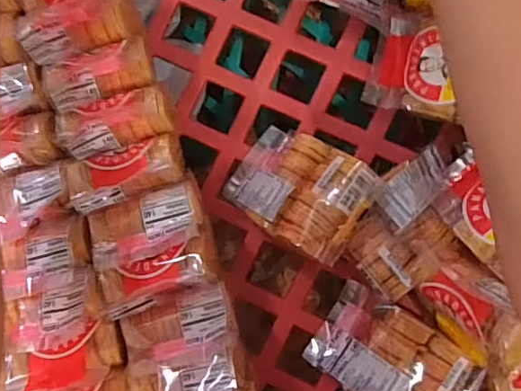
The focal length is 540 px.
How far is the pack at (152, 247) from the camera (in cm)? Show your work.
Opposite edges: (95, 270), (211, 227)
Actual size ~ 9.6 cm
Size in the image = sqrt((211 - 95)**2 + (270 - 227)**2) = 124 px
Distance from the camera = focal length * actual size / size in the image = 540 * 9.6 / 124 = 41.8 cm
